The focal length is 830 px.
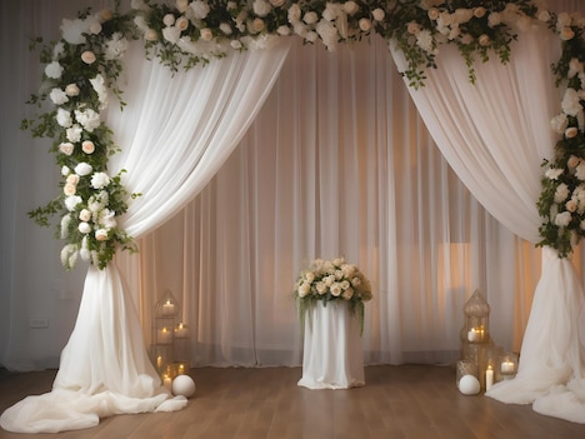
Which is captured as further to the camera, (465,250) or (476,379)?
(465,250)

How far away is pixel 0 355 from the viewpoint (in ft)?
22.6

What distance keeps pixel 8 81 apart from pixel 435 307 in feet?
13.2

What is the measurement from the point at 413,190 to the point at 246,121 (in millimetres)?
1991

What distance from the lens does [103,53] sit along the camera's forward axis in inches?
225

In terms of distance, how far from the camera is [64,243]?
22.9 feet

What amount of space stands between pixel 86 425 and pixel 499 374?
9.32 feet

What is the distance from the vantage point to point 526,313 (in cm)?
702

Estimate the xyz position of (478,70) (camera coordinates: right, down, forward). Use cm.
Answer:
(129, -103, 573)

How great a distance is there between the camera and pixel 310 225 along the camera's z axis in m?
7.07

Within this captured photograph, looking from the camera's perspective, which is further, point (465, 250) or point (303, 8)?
point (465, 250)

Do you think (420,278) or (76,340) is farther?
(420,278)

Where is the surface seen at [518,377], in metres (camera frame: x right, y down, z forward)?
(1.55, 1.09, 5.68)

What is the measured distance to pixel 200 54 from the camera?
568cm

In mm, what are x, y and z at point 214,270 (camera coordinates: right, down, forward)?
(-664, 437, 7133)

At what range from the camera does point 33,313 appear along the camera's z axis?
22.8 ft

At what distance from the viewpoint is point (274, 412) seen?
209 inches

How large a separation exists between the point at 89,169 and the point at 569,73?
10.9ft

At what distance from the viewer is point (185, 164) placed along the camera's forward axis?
5.73 m

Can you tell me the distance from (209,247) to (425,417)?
2.69m

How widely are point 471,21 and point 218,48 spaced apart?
173 centimetres
